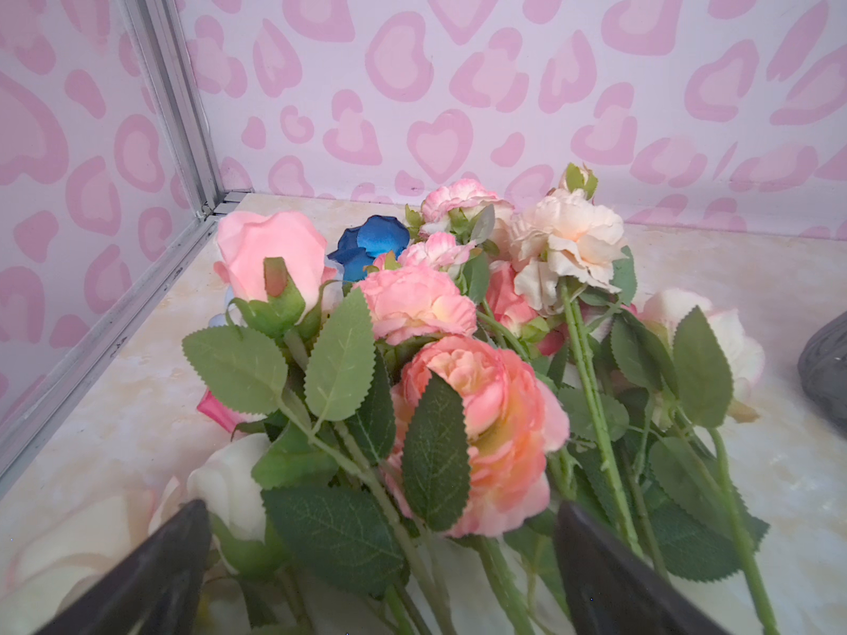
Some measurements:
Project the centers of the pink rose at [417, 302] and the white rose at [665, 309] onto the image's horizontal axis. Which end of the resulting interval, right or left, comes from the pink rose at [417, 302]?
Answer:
left
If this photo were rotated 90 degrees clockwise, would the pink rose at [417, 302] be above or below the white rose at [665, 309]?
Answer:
above
